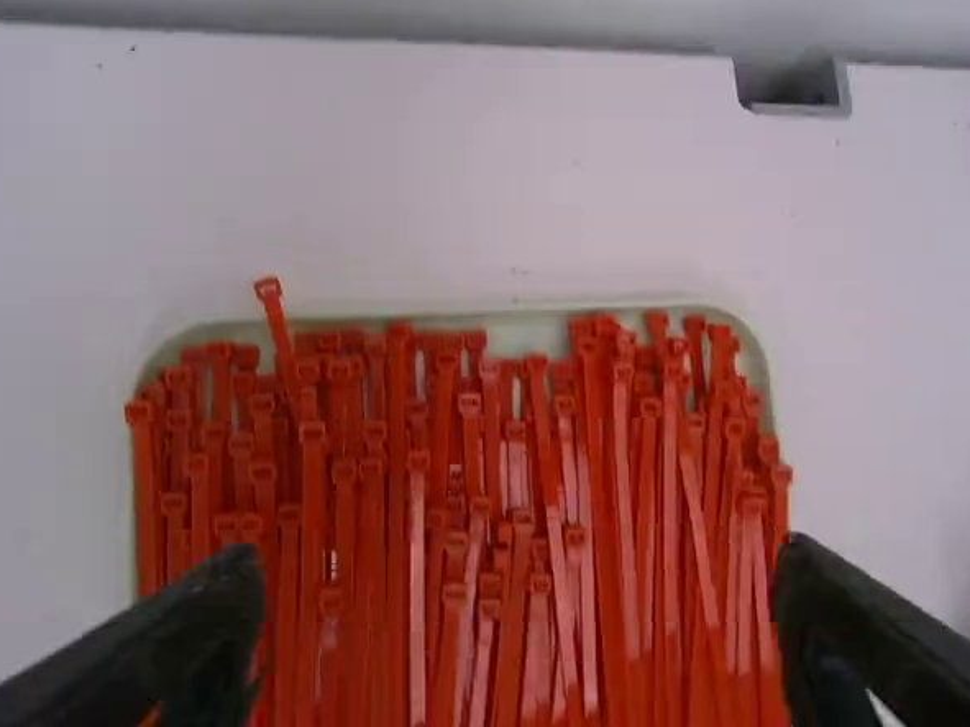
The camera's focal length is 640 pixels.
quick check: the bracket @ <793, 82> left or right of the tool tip right
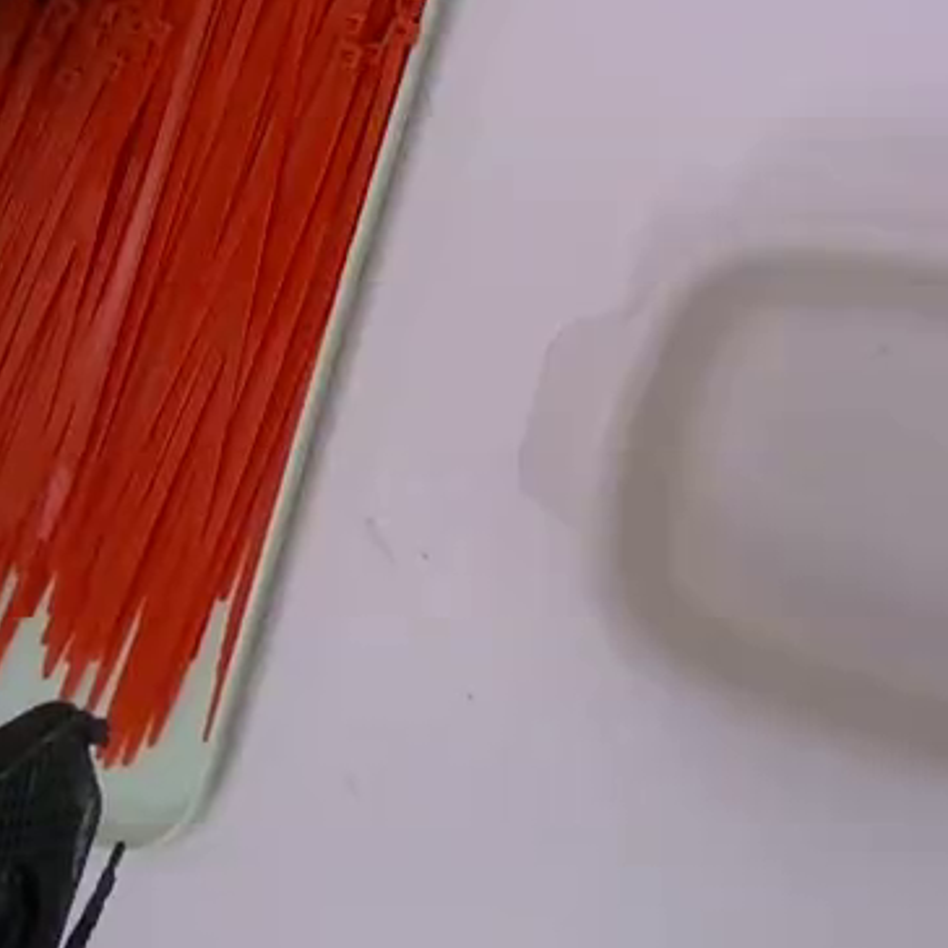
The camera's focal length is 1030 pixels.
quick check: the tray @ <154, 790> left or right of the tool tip left
